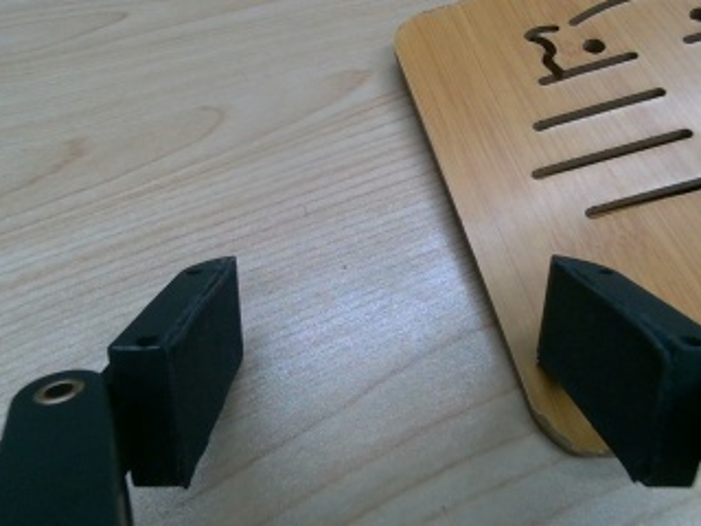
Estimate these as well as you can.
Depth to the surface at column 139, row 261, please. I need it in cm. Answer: 12.0
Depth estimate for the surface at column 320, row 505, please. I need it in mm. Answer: 94
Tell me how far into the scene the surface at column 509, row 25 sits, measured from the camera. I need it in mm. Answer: 160
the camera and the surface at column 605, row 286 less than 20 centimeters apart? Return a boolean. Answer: true
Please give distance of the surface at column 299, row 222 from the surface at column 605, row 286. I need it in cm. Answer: 7.7
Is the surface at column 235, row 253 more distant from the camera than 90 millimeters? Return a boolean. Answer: true
